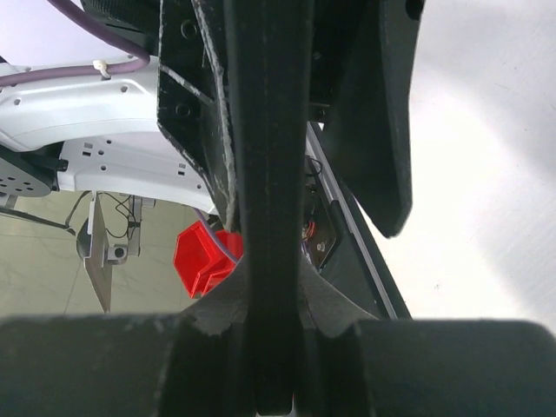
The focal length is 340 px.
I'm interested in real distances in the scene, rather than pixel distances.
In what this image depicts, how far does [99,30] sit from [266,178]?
0.206 metres

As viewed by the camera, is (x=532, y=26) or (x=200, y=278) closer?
(x=532, y=26)

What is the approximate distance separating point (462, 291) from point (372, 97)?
214 millimetres

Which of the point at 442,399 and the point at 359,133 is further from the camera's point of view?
the point at 359,133

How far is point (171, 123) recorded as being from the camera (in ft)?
0.442

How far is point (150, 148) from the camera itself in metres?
0.406

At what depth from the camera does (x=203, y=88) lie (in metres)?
0.128

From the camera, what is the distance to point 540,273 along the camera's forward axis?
0.693 ft

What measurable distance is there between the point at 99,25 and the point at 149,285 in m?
1.855

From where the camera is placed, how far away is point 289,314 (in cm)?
8.0

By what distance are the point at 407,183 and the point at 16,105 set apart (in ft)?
0.997

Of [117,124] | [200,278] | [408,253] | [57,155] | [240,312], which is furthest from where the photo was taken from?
[200,278]

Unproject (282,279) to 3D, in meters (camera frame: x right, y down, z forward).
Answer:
(0.001, 0.015, 0.076)

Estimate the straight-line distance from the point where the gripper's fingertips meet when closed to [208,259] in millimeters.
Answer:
716

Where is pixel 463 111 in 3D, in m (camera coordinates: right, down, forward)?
(0.154, -0.085, 0.281)

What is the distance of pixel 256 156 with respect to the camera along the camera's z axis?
0.061 m

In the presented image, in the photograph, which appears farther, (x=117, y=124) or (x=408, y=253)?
(x=408, y=253)

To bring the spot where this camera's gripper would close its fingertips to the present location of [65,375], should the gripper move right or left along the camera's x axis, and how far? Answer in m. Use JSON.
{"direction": "left", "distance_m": 0.018}

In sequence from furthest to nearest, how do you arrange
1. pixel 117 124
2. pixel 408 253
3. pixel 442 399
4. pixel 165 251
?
pixel 165 251 > pixel 408 253 > pixel 117 124 > pixel 442 399

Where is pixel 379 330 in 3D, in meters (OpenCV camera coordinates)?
(0.010, 0.011, 0.033)

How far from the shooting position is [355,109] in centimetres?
12.4

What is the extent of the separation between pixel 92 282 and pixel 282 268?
0.796 m

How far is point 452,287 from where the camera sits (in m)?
0.275

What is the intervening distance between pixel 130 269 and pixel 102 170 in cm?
166.2

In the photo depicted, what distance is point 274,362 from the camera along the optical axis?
87 millimetres

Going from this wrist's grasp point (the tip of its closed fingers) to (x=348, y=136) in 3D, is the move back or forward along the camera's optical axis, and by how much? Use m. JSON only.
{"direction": "back", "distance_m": 0.019}

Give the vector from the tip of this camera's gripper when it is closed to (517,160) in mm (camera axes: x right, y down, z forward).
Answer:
(167, -54, 84)
